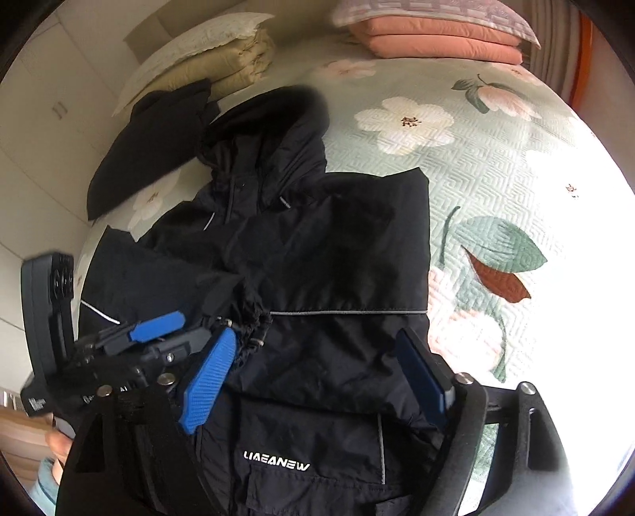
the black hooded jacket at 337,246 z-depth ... 10.1 inches
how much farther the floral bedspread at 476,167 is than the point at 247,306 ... 2.1 inches
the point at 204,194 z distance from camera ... 14.7 inches
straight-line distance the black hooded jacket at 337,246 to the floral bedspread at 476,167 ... 10.7 inches
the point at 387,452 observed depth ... 6.9 inches
